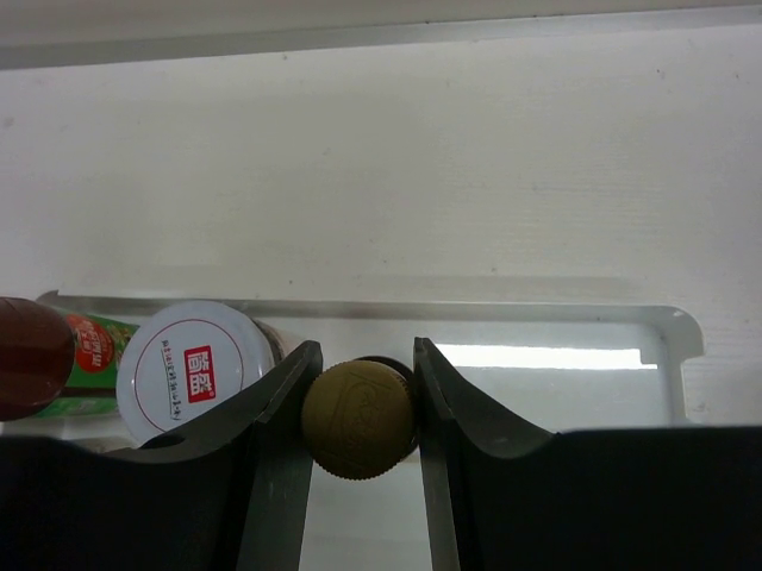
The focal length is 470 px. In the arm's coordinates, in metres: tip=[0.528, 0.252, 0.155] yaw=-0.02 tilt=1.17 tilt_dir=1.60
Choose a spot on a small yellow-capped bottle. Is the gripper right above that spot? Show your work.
Small yellow-capped bottle: pixel (358, 419)
Spot straight below the gripper: (402, 386)
Offset right in the image ≈ 0.003 m
Offset up in the image ≈ -0.022 m
Image right, in the arm's axes = (cos(yaw), sin(yaw)) = (cos(-0.02), sin(-0.02)) = (1.000, -0.020)
Image up, in the arm's axes = (-sin(yaw), cos(yaw)) = (0.020, 1.000)
Move = offset right × image right + offset up × image up = 0.003 × (1.000, -0.020) + (-0.022) × (0.020, 1.000) = (0.003, -0.022) m
Goal = tip + move = (0.528, 0.252) + (0.003, -0.022) = (0.531, 0.230) m
Distance to move = √(0.003² + (-0.022)²) = 0.022 m
Lined up (within 0.02 m)? 0.022 ≥ 0.02, so no
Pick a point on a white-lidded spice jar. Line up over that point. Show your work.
White-lidded spice jar: pixel (187, 372)
Spot straight below the gripper: (402, 386)
Offset right in the image ≈ -0.074 m
Offset up in the image ≈ -0.002 m
Image right, in the arm's axes = (cos(yaw), sin(yaw)) = (cos(-0.02), sin(-0.02)) = (1.000, -0.020)
Image up, in the arm's axes = (-sin(yaw), cos(yaw)) = (0.020, 1.000)
Move = offset right × image right + offset up × image up = -0.074 × (1.000, -0.020) + (-0.002) × (0.020, 1.000) = (-0.074, -0.001) m
Goal = tip + move = (0.528, 0.252) + (-0.074, -0.001) = (0.454, 0.251) m
Distance to move = √((-0.074)² + (-0.001)²) = 0.074 m
Lined up before the move (within 0.02 m)? 0.074 ≥ 0.02, so no
